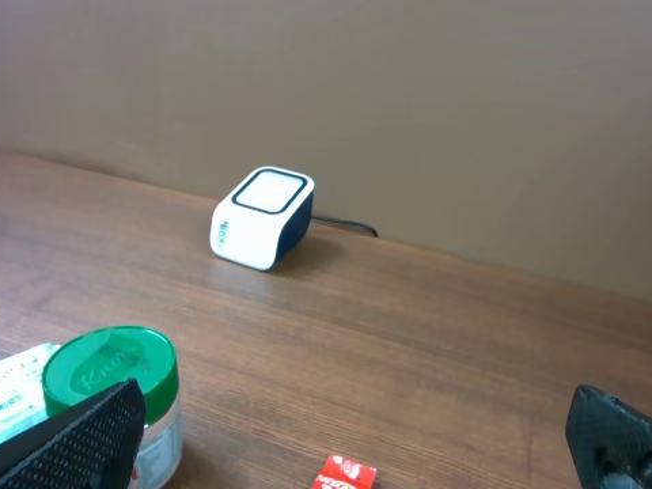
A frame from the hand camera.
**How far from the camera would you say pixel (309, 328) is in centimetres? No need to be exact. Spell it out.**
Forty-four centimetres

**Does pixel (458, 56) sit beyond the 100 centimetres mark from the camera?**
No

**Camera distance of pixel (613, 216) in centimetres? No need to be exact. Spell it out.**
Fifty-four centimetres

